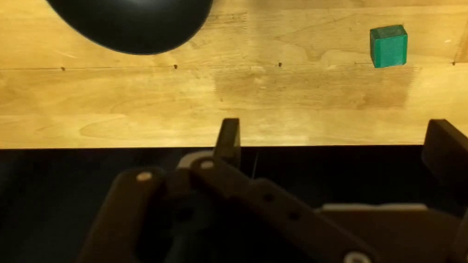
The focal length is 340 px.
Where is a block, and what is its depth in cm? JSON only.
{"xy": [389, 47], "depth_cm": 38.8}
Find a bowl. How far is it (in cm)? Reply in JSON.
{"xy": [134, 7], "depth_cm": 39.8}
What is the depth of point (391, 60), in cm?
39.7
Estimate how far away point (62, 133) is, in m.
0.533
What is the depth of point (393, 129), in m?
0.498
